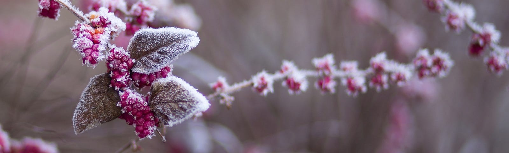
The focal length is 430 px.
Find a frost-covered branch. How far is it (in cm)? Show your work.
Pixel: (343, 73)
Opposite edges: (212, 88), (453, 63)
Size in pixels = √((453 − 212)² + (88 − 63)²) = 242 px
Actual size ≈ 10.5 cm
Distance from the camera = focal length × actual size / size in pixels = 430 × 10.5 / 242 = 18.7 cm
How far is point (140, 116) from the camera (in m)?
0.136
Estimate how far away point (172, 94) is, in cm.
13.3
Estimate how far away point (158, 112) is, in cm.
13.6
